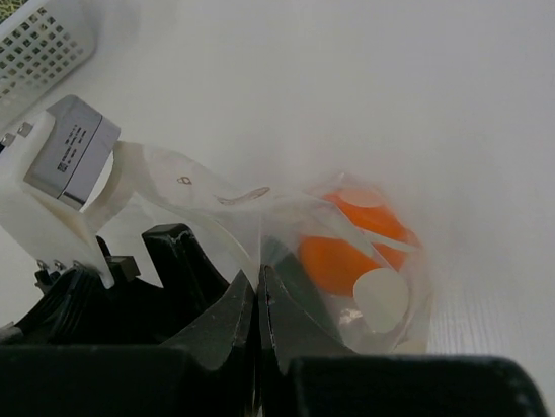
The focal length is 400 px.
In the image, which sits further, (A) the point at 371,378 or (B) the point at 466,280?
(B) the point at 466,280

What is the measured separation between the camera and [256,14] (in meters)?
0.425

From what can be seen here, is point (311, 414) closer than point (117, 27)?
Yes

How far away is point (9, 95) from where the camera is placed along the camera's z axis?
0.409 m

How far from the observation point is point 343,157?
352 mm

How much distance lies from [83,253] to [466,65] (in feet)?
1.146

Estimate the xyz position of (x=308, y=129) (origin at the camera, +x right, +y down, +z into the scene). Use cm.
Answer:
(2.8, -7.2, 36.8)

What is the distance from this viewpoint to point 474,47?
0.361 m

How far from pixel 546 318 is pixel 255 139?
27.2 cm

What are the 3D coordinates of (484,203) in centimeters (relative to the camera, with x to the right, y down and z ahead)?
(16.3, -0.4, 31.5)

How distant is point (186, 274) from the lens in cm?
15.8

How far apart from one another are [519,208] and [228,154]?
0.248 m

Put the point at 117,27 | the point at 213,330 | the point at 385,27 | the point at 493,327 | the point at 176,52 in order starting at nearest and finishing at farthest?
the point at 213,330 → the point at 493,327 → the point at 385,27 → the point at 176,52 → the point at 117,27

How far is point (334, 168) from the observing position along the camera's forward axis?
1.148 feet

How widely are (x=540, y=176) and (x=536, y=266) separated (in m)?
0.073

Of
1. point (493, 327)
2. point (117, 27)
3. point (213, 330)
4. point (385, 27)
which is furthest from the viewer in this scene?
point (117, 27)

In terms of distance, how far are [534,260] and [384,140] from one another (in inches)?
5.82

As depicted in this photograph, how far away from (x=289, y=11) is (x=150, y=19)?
0.535 feet

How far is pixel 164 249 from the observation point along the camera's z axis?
0.157 meters

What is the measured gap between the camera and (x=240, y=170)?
368mm

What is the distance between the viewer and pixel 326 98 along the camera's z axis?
375mm

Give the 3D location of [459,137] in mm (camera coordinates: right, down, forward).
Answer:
(152, -59, 337)

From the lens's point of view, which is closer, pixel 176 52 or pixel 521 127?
pixel 521 127
